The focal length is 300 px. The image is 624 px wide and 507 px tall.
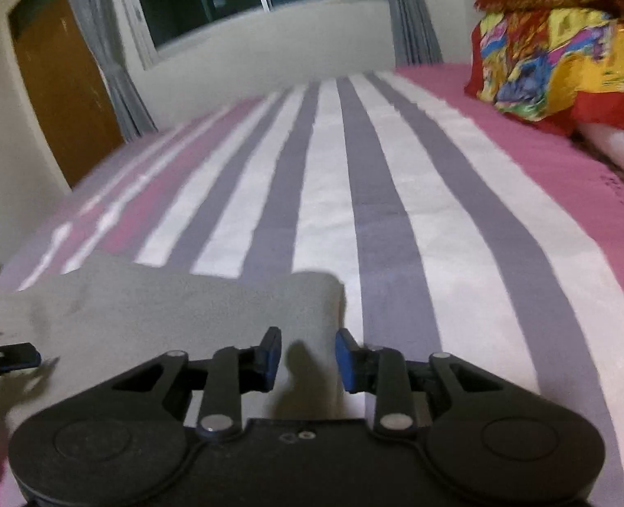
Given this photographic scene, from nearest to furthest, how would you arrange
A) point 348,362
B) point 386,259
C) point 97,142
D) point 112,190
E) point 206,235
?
point 348,362 → point 386,259 → point 206,235 → point 112,190 → point 97,142

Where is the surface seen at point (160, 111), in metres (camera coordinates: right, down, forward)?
(-0.972, -0.918, 1.608)

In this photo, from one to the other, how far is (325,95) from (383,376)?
787mm

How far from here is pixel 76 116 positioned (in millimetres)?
1484

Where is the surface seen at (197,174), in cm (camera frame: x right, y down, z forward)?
(-19.0, -13.2, 46.6)

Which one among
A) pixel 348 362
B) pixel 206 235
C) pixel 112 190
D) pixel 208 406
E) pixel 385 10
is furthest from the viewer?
pixel 385 10

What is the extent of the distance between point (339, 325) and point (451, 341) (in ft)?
0.229

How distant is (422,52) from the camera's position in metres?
1.357

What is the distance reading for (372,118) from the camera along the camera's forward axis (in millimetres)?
484

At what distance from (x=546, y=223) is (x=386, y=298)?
6.78 inches

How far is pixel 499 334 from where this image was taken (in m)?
0.153

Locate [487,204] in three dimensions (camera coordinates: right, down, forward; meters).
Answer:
(0.164, -0.047, 0.245)

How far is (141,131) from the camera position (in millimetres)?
1597

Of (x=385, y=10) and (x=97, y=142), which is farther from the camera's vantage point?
(x=97, y=142)

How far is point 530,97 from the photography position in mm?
364

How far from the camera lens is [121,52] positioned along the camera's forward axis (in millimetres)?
1283

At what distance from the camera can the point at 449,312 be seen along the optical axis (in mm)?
175

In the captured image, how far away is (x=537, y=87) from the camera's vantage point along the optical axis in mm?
343

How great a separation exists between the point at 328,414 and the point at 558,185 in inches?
12.92

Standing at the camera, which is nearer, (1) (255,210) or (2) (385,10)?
(1) (255,210)

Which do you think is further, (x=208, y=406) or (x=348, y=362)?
(x=348, y=362)

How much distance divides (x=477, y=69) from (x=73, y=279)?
892 millimetres
